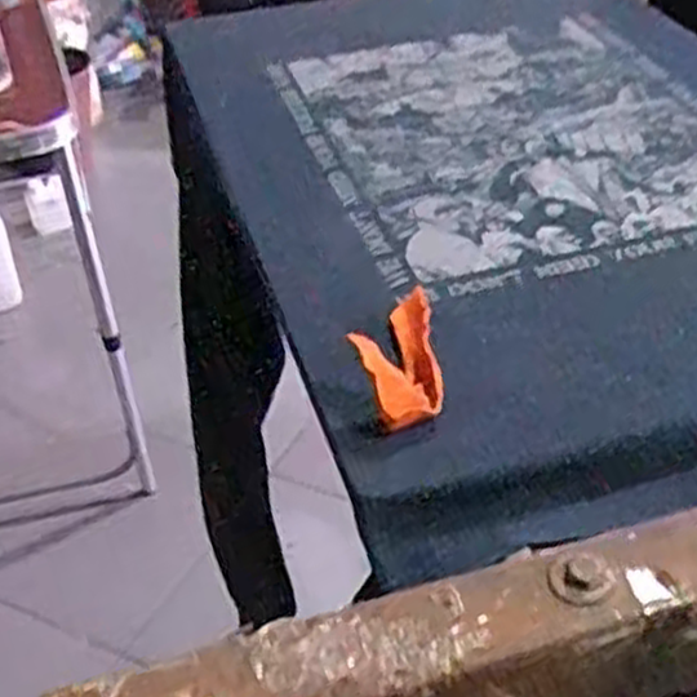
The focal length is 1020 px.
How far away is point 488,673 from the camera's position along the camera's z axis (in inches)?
12.93

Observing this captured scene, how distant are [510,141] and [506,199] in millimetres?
75

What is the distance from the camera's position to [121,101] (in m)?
2.686

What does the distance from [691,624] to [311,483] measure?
759 millimetres

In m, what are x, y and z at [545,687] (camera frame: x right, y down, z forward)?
(0.067, 0.115, 0.344)

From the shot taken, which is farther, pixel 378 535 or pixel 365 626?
pixel 378 535

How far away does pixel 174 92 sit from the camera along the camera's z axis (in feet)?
2.662

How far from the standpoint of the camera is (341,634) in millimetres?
335

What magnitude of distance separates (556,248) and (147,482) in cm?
119.1

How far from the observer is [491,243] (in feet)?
1.914

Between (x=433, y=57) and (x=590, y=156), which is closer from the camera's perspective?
(x=590, y=156)

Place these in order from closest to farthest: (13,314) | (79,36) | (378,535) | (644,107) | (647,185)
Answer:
(378,535) → (647,185) → (644,107) → (13,314) → (79,36)

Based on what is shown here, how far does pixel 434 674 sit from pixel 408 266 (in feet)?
0.939

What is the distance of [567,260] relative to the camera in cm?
56.5

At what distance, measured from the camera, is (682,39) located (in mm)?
782

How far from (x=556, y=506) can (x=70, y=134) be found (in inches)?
40.46

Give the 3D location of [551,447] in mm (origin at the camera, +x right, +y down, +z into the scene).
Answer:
(92, 44, 456)

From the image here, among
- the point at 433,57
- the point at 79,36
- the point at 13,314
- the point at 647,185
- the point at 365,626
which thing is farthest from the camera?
the point at 79,36

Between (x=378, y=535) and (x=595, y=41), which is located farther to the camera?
(x=595, y=41)

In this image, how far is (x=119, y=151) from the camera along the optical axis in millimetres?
2785

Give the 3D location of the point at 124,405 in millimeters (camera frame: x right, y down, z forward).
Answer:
(-355, 91, 1645)

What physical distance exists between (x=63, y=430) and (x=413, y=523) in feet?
4.487

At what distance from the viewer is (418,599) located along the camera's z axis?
1.133ft
